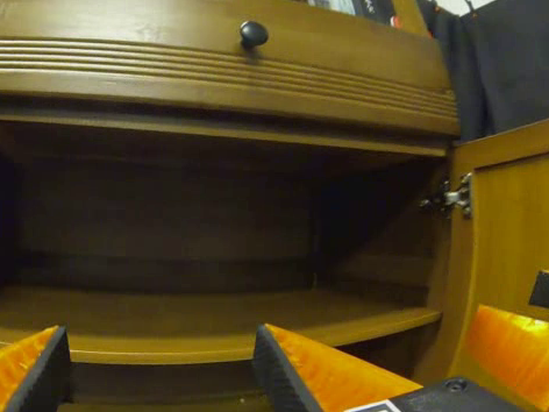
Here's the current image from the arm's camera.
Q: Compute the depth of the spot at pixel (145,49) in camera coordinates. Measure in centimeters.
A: 25.5
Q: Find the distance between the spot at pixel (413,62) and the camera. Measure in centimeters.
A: 38.1
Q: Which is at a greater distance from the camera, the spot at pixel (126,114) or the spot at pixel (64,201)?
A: spot at pixel (64,201)
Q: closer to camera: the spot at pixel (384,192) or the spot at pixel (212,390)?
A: spot at pixel (384,192)
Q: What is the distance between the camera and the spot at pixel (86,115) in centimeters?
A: 24.2
